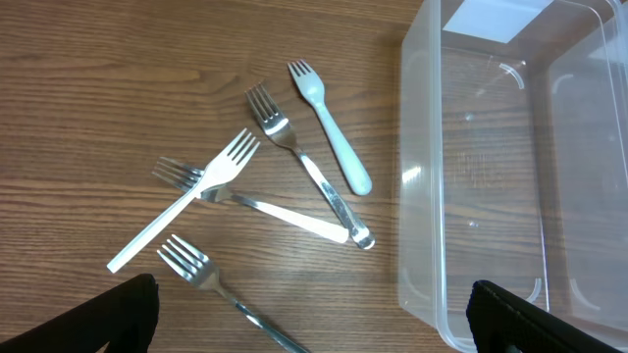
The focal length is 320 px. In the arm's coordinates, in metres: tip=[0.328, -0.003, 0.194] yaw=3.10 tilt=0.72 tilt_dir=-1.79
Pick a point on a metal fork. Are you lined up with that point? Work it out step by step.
Metal fork: at (273, 122)
Where the gripper would land, going straight down: (279, 268)
Offset right in the picture ≈ -0.012 m
Offset up in the picture ≈ 0.140 m
Picture right, in the arm's axes = (cos(yaw), sin(yaw)) = (cos(3.10), sin(3.10)) = (-0.999, 0.042)
Picture up, in the arm's axes = (-sin(yaw), cos(yaw)) = (-0.042, -0.999)
Move = offset right × picture right + offset up × picture up = -0.012 × (-0.999, 0.042) + 0.140 × (-0.042, -0.999) = (0.006, -0.140) m
New position = tip + move = (0.328, -0.003) + (0.006, -0.140) = (0.334, -0.143) m
Distance to move = √(0.006² + (-0.140)²) = 0.140 m
Lined up (within 0.02 m)? 0.140 ≥ 0.02, so no
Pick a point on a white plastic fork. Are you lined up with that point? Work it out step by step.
White plastic fork: at (306, 77)
Where the gripper would land, going straight down: (279, 268)
Offset right in the picture ≈ 0.020 m
Offset up in the picture ≈ 0.189 m
Picture right, in the arm's axes = (cos(yaw), sin(yaw)) = (cos(3.10), sin(3.10)) = (-0.999, 0.042)
Picture up, in the arm's axes = (-sin(yaw), cos(yaw)) = (-0.042, -0.999)
Move = offset right × picture right + offset up × picture up = 0.020 × (-0.999, 0.042) + 0.189 × (-0.042, -0.999) = (-0.028, -0.188) m
New position = tip + move = (0.328, -0.003) + (-0.028, -0.188) = (0.300, -0.191) m
Distance to move = √((-0.028)² + (-0.188)²) = 0.190 m
Lined up (within 0.02 m)? 0.190 ≥ 0.02, so no
